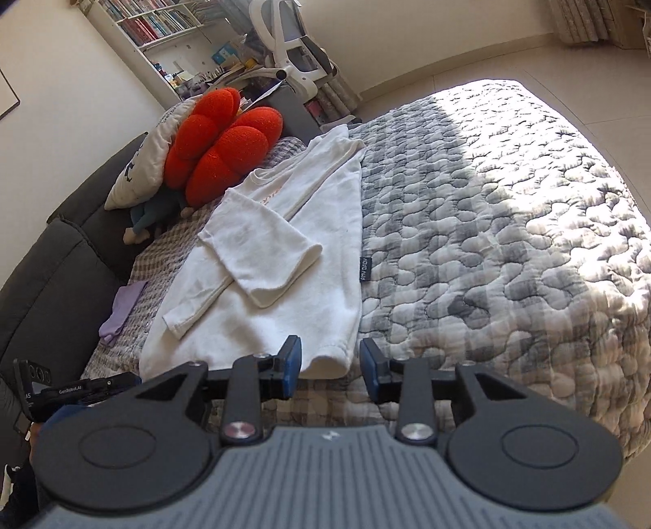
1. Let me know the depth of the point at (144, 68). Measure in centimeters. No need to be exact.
117 cm.
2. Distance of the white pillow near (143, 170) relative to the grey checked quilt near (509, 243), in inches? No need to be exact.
35 in.
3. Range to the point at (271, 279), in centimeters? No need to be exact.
28 cm.
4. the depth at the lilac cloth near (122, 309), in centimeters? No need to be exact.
66 cm.
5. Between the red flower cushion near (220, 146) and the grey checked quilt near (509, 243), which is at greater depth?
The red flower cushion.
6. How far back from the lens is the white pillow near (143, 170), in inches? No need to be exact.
28 in.
